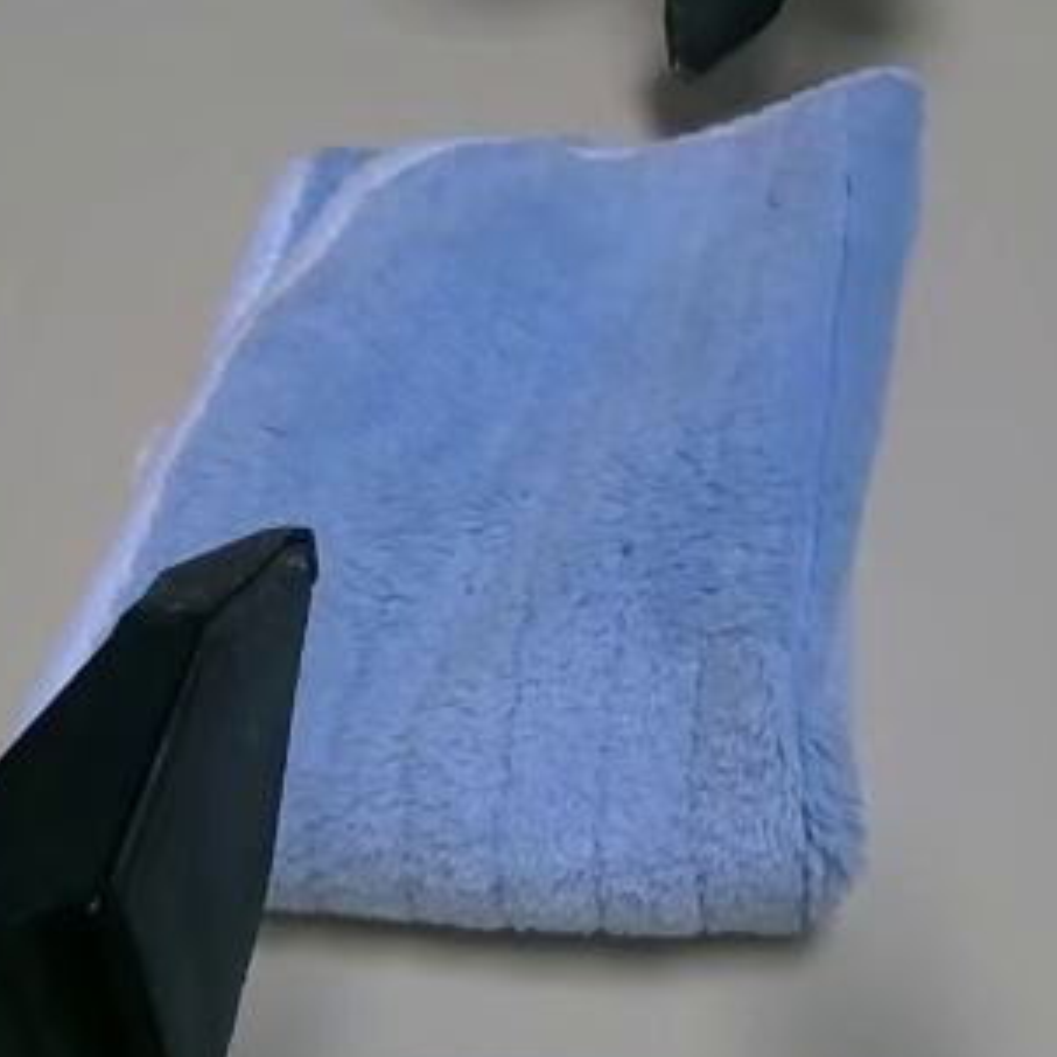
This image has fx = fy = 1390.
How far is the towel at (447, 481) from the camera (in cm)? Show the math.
True size ≈ 13.8 cm
Edges: (148, 456), (859, 516)
Size in the image = √((859 - 148)² + (516 - 456)²) = 714 px
Depth = focal length · true size / size in the image = 1390 · 13.8 / 714 = 26.9 cm
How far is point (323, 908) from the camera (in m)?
0.205
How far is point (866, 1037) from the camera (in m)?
0.190
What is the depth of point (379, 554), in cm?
25.1
